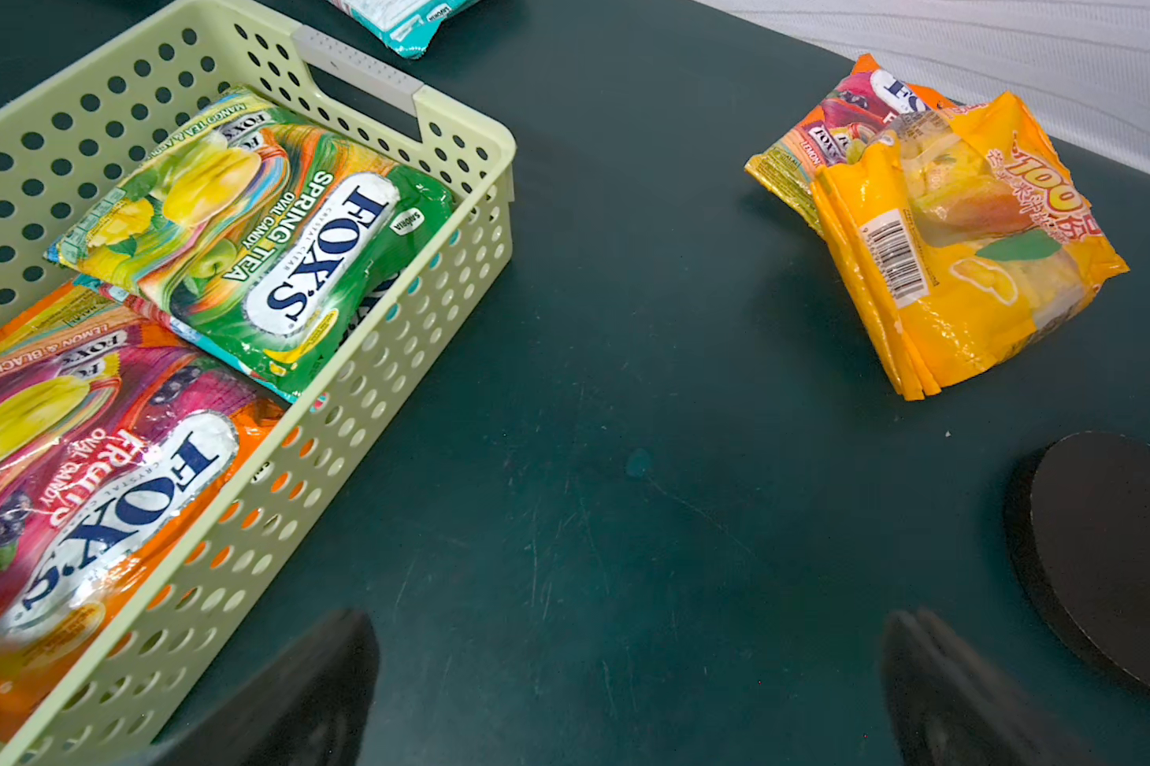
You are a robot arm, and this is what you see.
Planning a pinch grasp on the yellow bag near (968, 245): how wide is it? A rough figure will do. Around 0.16 m across.
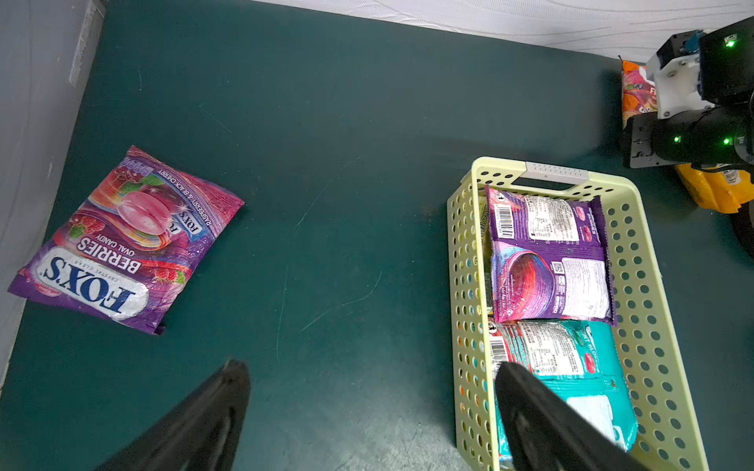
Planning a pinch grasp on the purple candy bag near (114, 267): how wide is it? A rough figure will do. Around 0.12 m across.
